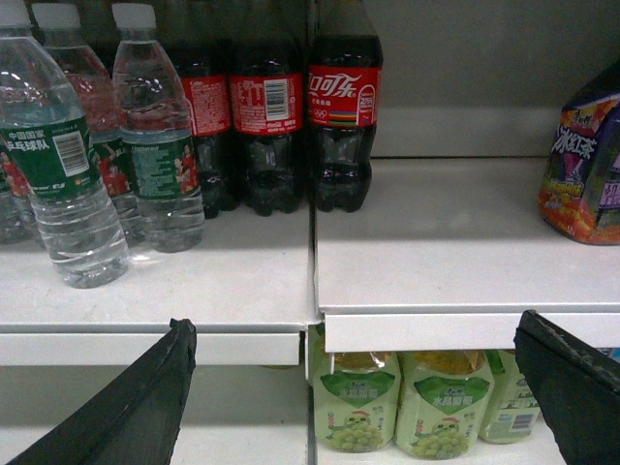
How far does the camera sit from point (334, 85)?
0.388 metres
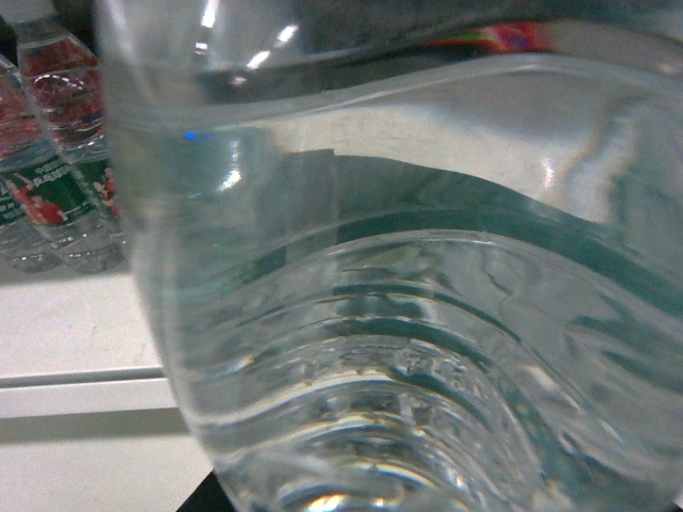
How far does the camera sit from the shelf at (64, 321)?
0.368 metres
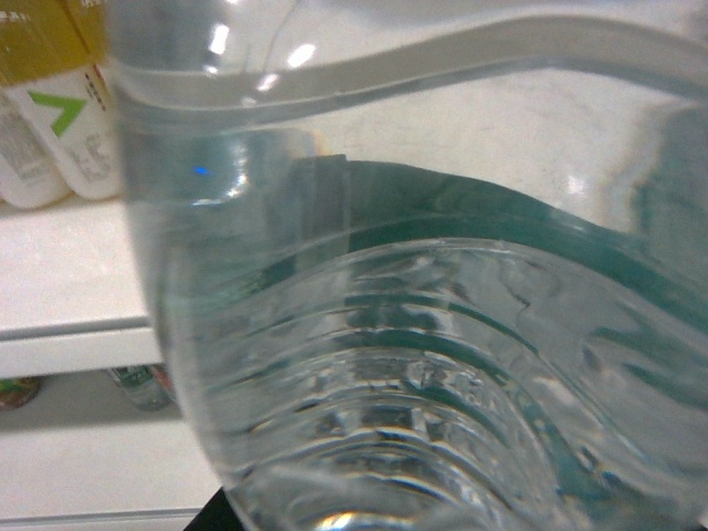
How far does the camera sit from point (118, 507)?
0.479 metres
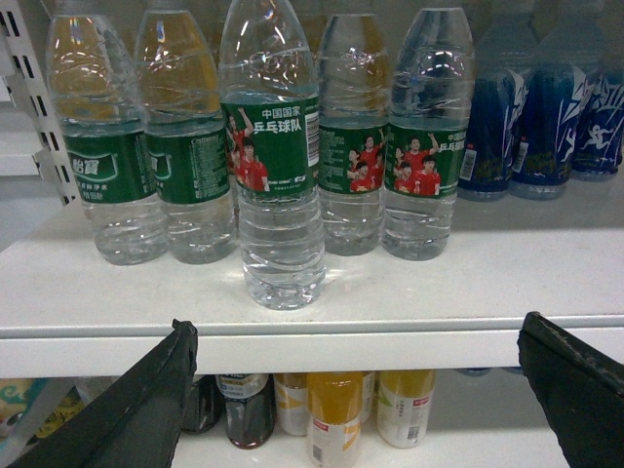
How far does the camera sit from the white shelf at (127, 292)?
0.313 metres
